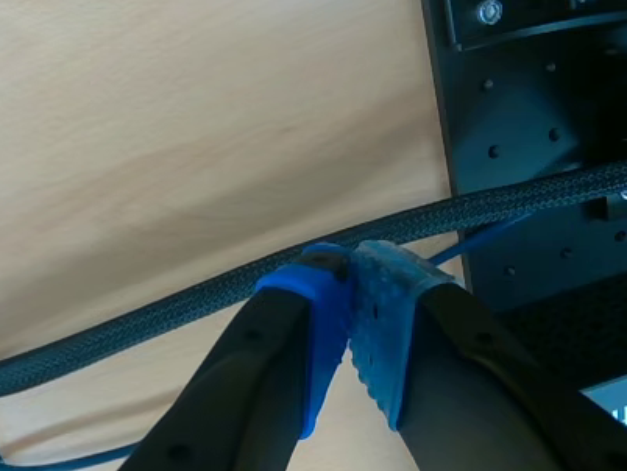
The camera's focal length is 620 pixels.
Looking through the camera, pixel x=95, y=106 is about 9.7 inches away.
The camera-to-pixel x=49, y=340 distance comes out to 10.6 inches.
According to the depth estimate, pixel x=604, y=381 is 9.7 inches from the camera.
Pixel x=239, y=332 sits 3.7 inches from the camera.
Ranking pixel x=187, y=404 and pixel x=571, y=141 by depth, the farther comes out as pixel x=571, y=141.
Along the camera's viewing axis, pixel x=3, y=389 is 9.9 inches out.
